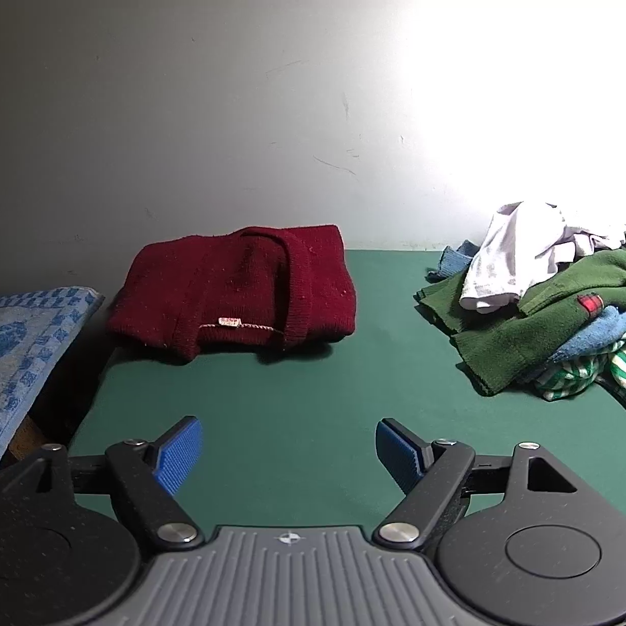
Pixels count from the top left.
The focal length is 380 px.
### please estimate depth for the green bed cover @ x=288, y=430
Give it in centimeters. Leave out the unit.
33.5

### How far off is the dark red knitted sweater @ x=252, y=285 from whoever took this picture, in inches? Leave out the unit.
16.7

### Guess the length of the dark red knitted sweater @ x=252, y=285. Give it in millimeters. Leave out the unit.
264

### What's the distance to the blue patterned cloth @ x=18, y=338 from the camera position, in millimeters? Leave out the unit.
468

